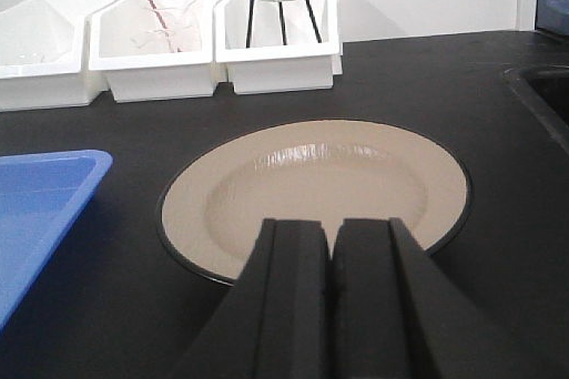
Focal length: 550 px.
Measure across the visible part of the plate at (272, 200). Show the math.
Physical span ≈ 22.0 cm
Endpoints: (161, 219), (462, 169)
Span in the image = √((462 - 161)² + (219 - 169)²) = 305 px
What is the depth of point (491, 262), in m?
0.392
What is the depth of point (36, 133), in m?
0.648
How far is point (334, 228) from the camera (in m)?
0.398
